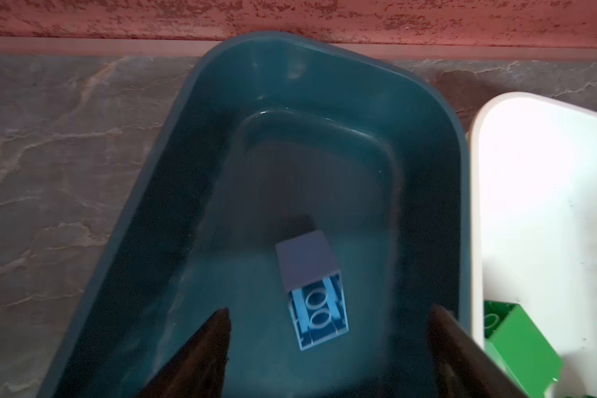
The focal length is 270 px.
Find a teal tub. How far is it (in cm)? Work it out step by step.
Location: (166, 222)
Edge pixels: (118, 220), (468, 220)
Apparent size = 468 - 118 = 350 px
Physical size ≈ 16.9 cm
Depth = focal length × physical size / apparent size = 270 × 16.9 / 350 = 13.0 cm
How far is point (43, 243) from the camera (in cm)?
16.4
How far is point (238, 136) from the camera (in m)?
0.20
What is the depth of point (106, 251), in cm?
11.1
